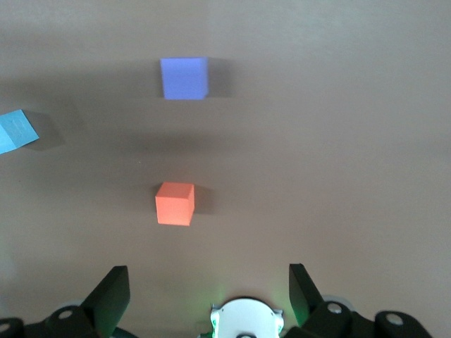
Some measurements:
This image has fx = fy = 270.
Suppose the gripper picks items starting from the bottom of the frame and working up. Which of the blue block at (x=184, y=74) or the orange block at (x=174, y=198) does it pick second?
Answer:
the blue block
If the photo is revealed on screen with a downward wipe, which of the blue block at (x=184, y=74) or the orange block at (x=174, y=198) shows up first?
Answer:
the blue block
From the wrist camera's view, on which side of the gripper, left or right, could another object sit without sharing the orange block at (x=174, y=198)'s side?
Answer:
right
